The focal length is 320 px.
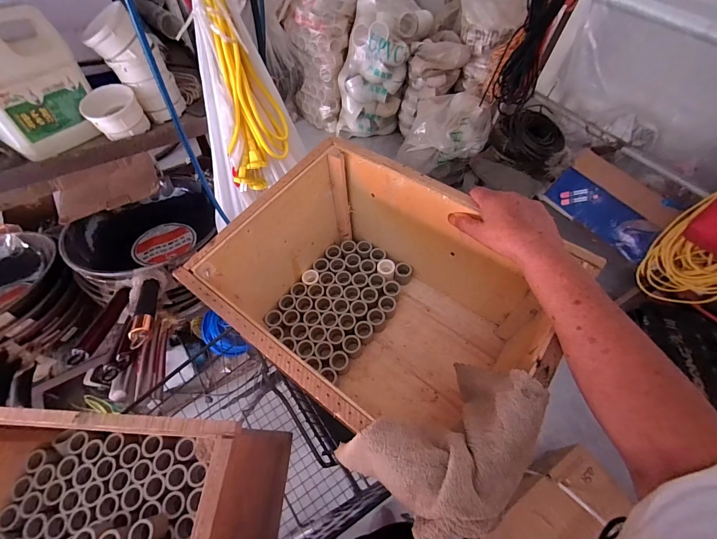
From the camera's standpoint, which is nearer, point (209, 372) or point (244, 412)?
point (244, 412)

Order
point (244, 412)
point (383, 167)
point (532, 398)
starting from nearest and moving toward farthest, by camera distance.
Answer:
point (532, 398) → point (383, 167) → point (244, 412)

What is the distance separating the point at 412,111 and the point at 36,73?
2.30m

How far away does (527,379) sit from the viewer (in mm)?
312

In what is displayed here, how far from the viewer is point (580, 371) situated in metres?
0.30

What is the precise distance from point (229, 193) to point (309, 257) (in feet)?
0.67

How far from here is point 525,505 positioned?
106.5 cm

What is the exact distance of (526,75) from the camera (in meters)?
1.74

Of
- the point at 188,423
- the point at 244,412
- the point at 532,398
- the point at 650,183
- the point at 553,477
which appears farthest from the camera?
the point at 650,183

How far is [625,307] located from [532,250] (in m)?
2.02

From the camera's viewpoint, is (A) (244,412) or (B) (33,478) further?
(A) (244,412)

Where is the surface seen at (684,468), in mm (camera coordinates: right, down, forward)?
(226, 137, 225)

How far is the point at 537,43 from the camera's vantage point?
5.265 ft

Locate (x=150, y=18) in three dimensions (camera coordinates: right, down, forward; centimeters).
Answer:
(-49.8, -60.0, 77.9)

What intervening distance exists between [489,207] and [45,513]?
2.497 feet

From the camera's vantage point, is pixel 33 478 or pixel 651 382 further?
pixel 33 478

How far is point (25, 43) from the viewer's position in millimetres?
461

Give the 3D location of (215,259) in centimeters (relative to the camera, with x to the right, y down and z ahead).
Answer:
(-18.7, -1.3, 42.6)

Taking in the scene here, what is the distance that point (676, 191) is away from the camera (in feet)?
5.08

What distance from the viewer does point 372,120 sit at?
2.47 metres

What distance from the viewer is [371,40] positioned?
2090 millimetres

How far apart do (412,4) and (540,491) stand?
8.663 feet

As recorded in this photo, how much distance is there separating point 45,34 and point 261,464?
708mm
